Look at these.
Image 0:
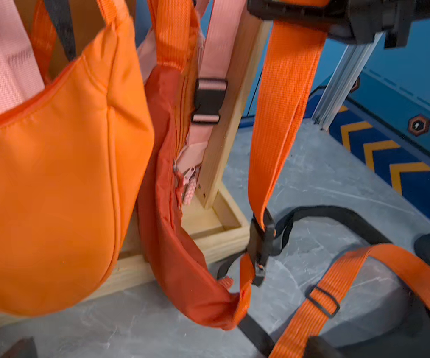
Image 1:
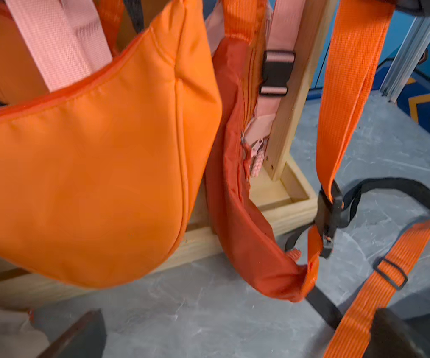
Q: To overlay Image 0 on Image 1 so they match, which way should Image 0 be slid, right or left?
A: right
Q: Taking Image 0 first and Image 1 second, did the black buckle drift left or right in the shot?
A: right
